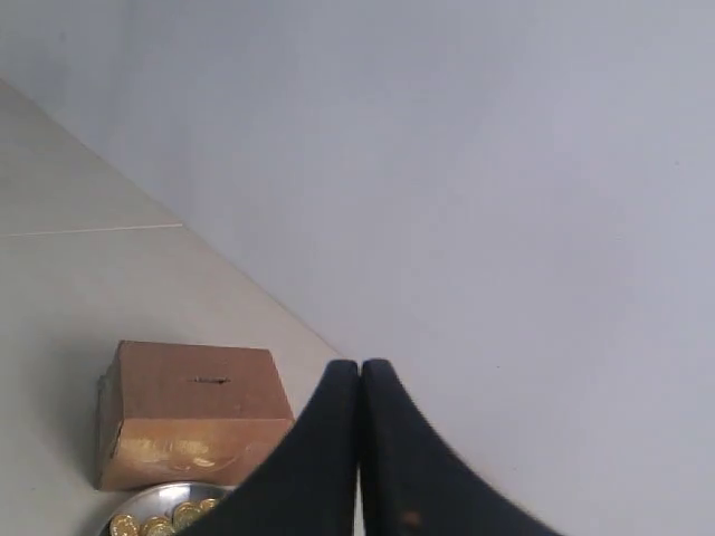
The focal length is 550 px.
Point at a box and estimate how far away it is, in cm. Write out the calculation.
Pixel: (191, 414)
Opposite edges: (194, 345), (194, 480)
Apparent size = 480 - 345 = 135 px
True size ~ 15.8 cm
Depth = focal length * true size / apparent size = 550 * 15.8 / 135 = 64.4 cm
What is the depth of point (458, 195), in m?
0.820
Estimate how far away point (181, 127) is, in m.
1.194
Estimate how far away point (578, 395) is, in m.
0.755
